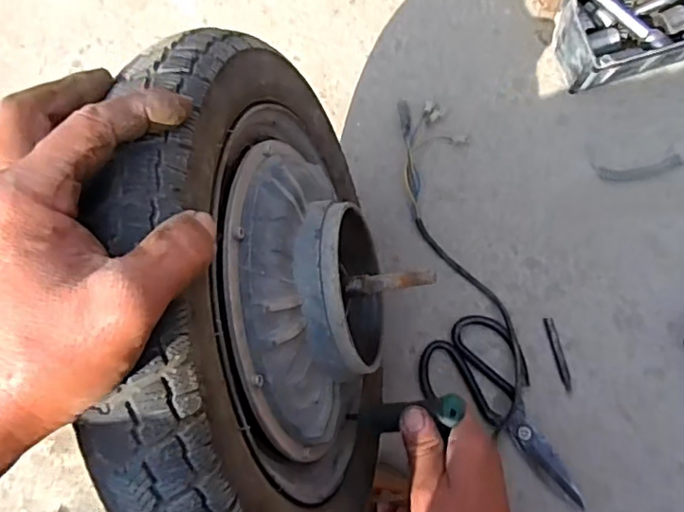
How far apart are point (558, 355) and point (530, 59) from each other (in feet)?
1.020

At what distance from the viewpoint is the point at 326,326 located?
1.151 feet

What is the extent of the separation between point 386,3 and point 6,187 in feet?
1.680

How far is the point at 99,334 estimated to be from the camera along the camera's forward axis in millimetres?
212

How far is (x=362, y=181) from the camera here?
609mm

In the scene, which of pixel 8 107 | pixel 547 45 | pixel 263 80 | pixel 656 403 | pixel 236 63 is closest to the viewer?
pixel 8 107

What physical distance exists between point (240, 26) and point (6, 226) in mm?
488

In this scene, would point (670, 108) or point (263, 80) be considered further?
point (670, 108)

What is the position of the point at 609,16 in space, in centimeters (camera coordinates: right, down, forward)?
(27.9, -24.9, 57.6)

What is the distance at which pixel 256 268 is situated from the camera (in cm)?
32.5

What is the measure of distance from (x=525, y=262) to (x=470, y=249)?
2.20 inches

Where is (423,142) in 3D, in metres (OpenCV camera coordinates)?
(0.086, -0.119, 0.599)

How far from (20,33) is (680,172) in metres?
0.721

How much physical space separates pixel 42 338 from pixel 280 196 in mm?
173

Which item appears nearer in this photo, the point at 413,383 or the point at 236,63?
the point at 236,63

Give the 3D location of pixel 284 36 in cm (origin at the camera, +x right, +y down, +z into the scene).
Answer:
(-6.2, -24.1, 63.0)

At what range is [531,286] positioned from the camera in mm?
573

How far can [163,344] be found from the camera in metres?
0.247

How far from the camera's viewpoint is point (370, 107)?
615mm

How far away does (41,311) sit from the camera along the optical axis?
20.8 centimetres

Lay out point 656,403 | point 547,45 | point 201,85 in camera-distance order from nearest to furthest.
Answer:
point 201,85 → point 656,403 → point 547,45

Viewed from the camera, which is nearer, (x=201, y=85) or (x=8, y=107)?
(x=8, y=107)

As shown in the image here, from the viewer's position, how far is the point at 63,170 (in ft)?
0.734
